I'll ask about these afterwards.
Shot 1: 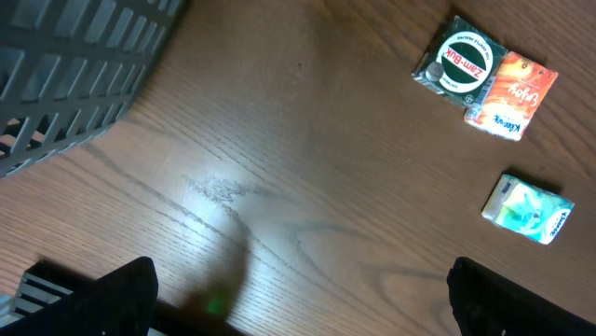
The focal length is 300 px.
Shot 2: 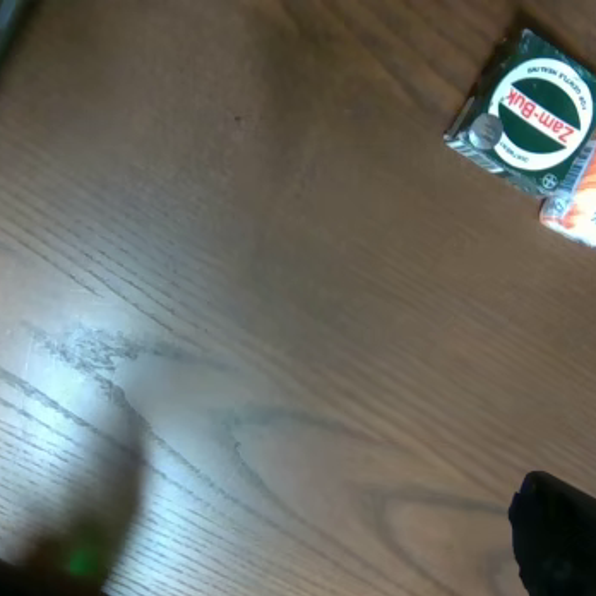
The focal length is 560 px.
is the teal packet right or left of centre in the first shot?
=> right
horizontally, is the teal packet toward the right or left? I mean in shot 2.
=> right
